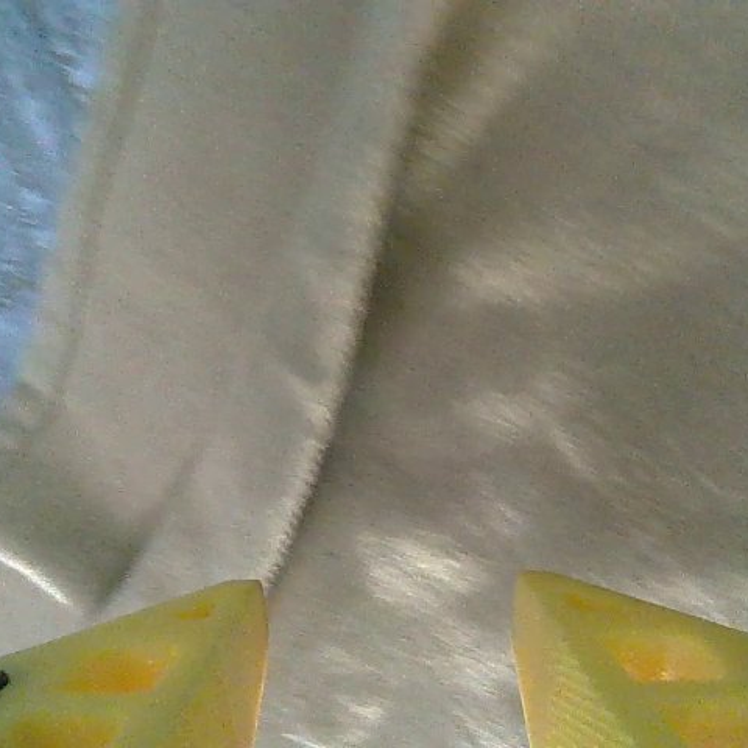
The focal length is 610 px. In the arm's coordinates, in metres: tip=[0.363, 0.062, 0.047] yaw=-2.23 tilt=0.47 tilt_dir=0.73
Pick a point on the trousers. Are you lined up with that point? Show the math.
Trousers: pixel (552, 312)
Going straight down, the gripper lands at: (458, 503)
Gap right in the picture ≈ 0.015 m
Gap up in the picture ≈ 0.041 m
Picture right, in the arm's axes = (cos(yaw), sin(yaw)) = (cos(-2.23), sin(-2.23)) = (-0.612, -0.790)
Picture up, in the arm's axes = (-sin(yaw), cos(yaw)) = (0.790, -0.612)
Move = gap right · picture right + gap up · picture up = 0.015 · (-0.612, -0.790) + 0.041 · (0.790, -0.612) = (0.023, -0.037) m
Target = tip + move = (0.363, 0.062) + (0.023, -0.037) = (0.386, 0.025) m
Length of the move = √(0.023² + (-0.037)²) = 0.044 m
Lined up (within 0.02 m)? 0.044 ≥ 0.02, so no
